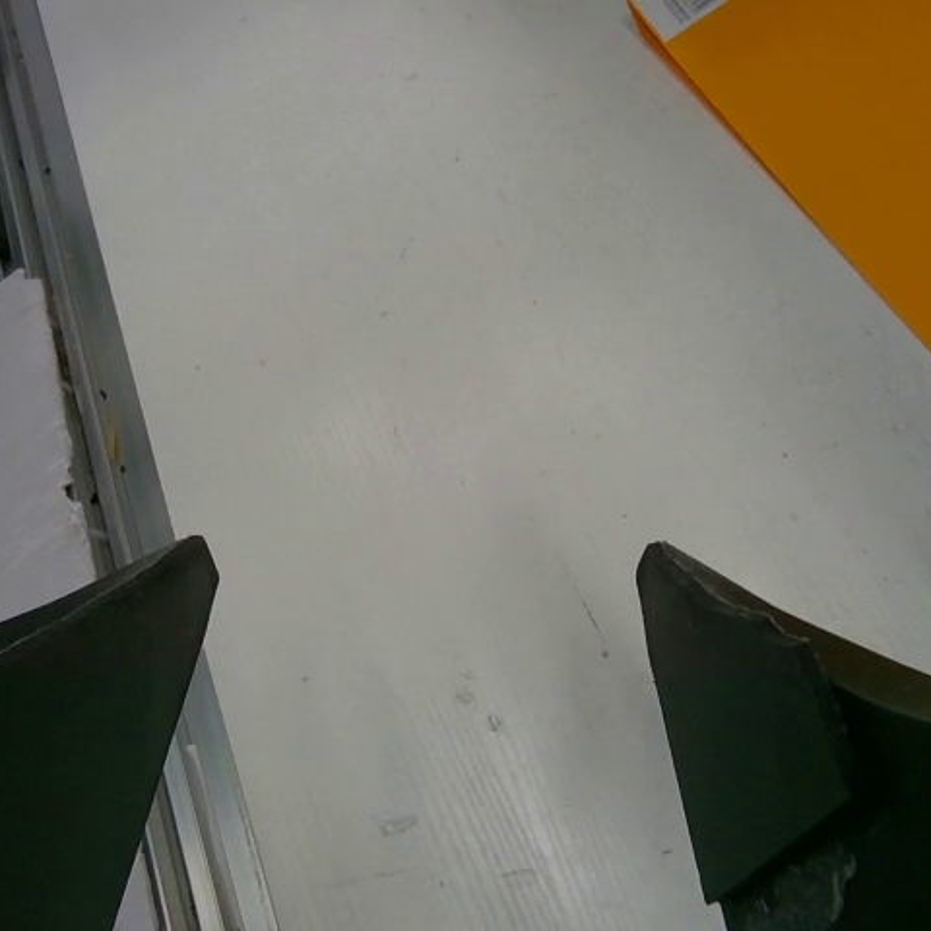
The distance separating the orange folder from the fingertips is twenty-nine centimetres.
